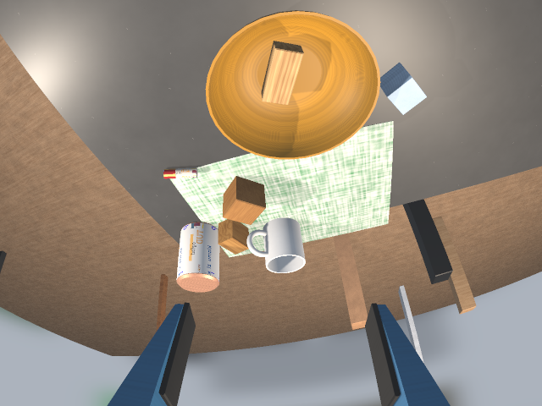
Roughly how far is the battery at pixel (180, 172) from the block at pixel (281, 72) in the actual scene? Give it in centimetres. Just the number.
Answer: 21.4
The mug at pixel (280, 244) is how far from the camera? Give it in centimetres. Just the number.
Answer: 54.2
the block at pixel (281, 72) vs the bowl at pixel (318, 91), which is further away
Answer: bowl
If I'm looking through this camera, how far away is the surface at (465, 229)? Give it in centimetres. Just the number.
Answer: 235.4
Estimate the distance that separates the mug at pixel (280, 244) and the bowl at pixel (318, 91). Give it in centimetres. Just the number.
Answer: 27.2
